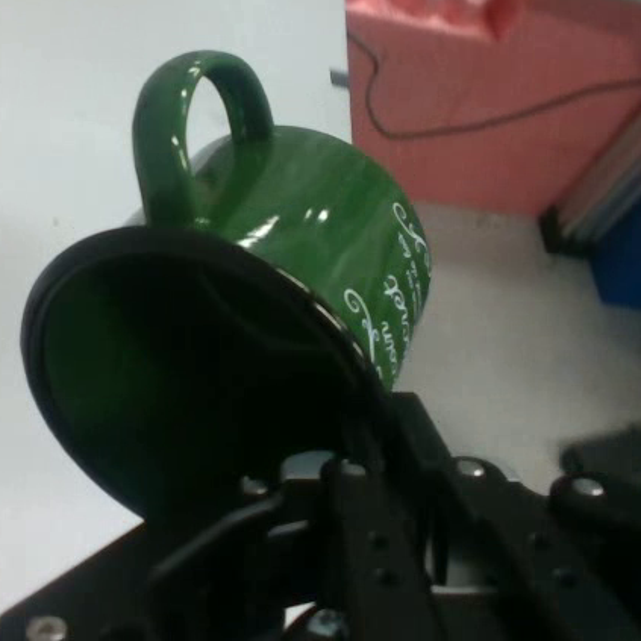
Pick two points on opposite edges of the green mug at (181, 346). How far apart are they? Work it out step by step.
True size ~ 9.6 cm
Endpoints: (86, 471), (340, 141)
Size in pixels = sqrt((340 - 86)**2 + (471 - 141)**2) = 416 px
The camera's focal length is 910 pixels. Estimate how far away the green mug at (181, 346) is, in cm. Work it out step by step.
Distance from the camera = focal length * true size / size in pixels = 910 * 9.6 / 416 = 21.0 cm
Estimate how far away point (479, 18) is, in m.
1.153
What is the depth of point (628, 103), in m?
1.262
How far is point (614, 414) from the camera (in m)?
1.309
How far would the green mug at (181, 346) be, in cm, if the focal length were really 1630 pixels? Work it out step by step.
Distance from the camera = focal length * true size / size in pixels = 1630 * 9.6 / 416 = 37.6 cm
